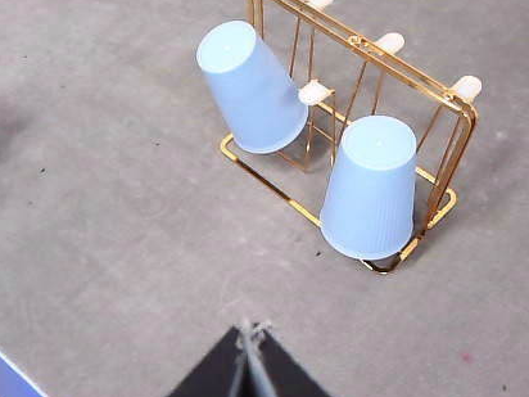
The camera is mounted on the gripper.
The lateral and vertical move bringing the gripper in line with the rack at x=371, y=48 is 8.8 cm right and 4.2 cm up.
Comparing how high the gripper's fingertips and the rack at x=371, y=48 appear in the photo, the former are lower.
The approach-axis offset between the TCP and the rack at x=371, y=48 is 33.0 cm.
